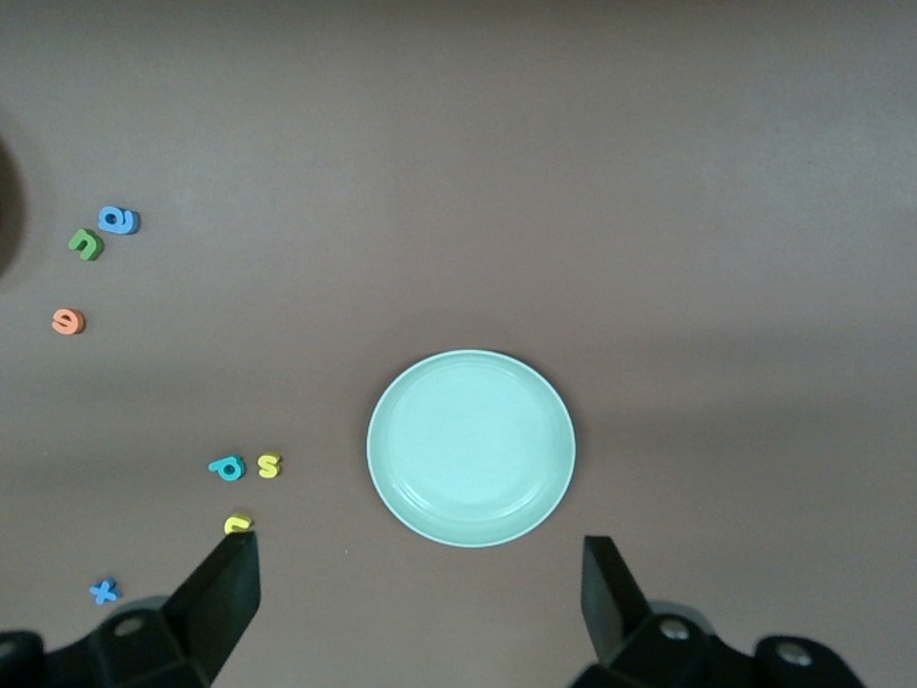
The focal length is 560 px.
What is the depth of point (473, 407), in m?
0.543
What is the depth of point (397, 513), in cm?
54.2
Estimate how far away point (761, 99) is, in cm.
48.5
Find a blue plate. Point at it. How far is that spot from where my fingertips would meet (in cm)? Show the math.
Where the fingertips would meet: pixel (425, 548), depth ≈ 16.4 cm
Blue plate: pixel (469, 443), depth ≈ 55.0 cm
Forward = object depth − fingertip depth = 55.0 − 16.4 = 38.6 cm
Right of the fingertips ≈ 1.8 cm
Down from the fingertips ≈ 3.7 cm
Total distance = √(forward² + right² + down²) = √(38.6² + 1.8² + 3.7²) = 38.8 cm
